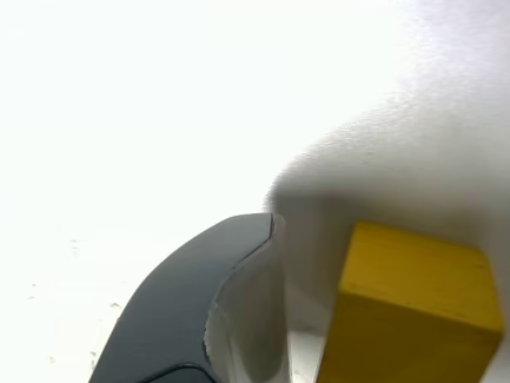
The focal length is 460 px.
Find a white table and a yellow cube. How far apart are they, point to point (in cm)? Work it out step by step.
White table: at (83, 154), depth ≈ 15.9 cm
Yellow cube: at (411, 319), depth ≈ 11.2 cm
Difference in the image plane ≈ 11.3 cm
Depth difference = 15.9 − 11.2 = 4.7 cm
Distance = √(difference in the image plane² + depth difference²) = √(11.3² + 4.7²) = 12.2 cm
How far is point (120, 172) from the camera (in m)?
0.16
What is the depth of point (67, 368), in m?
0.22
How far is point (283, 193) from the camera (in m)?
0.15
